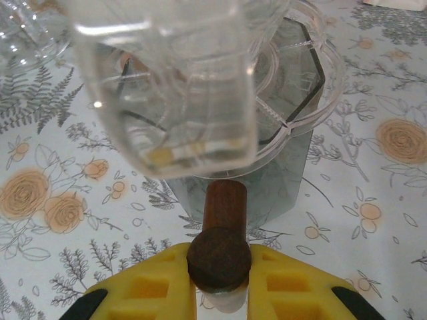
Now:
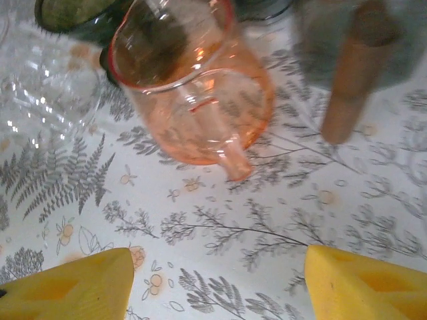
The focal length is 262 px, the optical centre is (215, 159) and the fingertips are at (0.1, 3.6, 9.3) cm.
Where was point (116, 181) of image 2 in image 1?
[83, 106]
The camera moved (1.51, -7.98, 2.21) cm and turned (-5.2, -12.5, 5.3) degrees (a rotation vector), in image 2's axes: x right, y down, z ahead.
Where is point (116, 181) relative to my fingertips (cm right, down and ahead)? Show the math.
In image 1: (83, 106)
Lens distortion: small
With the camera's turn undone = (83, 106) rotated by (5.2, 12.5, -5.3) degrees = (142, 95)
Parallax in y = 95 - 181 = -86 px
Pixels from centre = 95 - 159 = -64 px
Depth = (focal length * move down - pixels from centre * move ahead) / parallax = (262 * (-7.98) - (-64) * 2.21) / (-86) = (-2090.76 - (-141.44)) / (-86) = -1949.32 / (-86) = 22.7 cm
Right of the camera = (x - centre x) * depth / focal length = (116 - 215) * 22.7 / 262 = -8.6 cm
Down from the camera = (y - centre y) * depth / focal length = (181 - 159) * 22.7 / 262 = 1.9 cm
Offset = (right, down, depth) - fingertips = (-8.6, 1.9, 22.7) - (0.1, 3.6, 9.3) = (-8.7, -1.7, 13.4) cm
Would closing now pinch that exact spot? no
